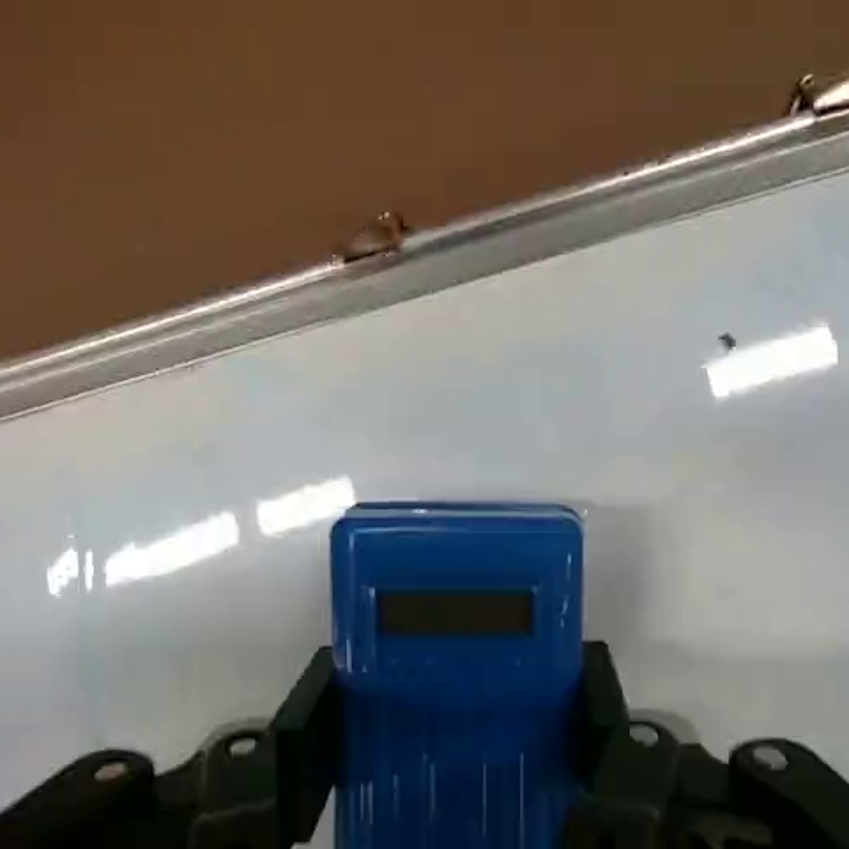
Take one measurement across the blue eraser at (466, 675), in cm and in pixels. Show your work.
Real size ≈ 4.6 cm
Edges: (338, 675), (577, 675)
Size in the image = 577 - 338 = 239 px
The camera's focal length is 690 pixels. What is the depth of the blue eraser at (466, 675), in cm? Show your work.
Distance from the camera = focal length · real size / size in the image = 690 · 4.6 / 239 = 13.3 cm
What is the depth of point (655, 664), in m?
0.16
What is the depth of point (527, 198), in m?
0.17
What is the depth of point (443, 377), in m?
0.18
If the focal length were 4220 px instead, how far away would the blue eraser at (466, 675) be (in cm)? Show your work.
Distance from the camera = focal length · real size / size in the image = 4220 · 4.6 / 239 = 81.2 cm
